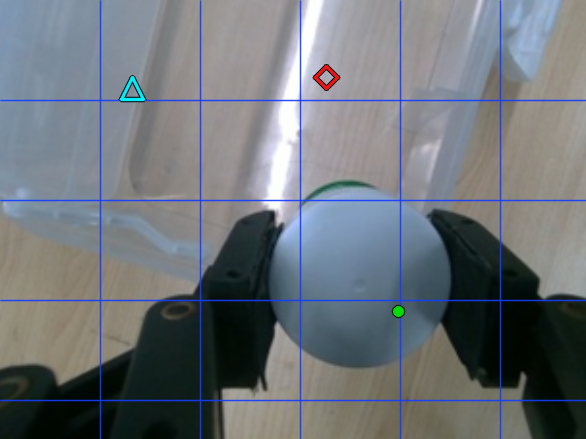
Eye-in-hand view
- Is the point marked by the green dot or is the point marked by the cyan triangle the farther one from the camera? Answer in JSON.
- {"result": "point marked by the cyan triangle"}
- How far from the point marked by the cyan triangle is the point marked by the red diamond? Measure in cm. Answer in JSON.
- {"result_cm": 12.6}
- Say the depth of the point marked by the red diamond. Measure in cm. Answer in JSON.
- {"result_cm": 24.7}
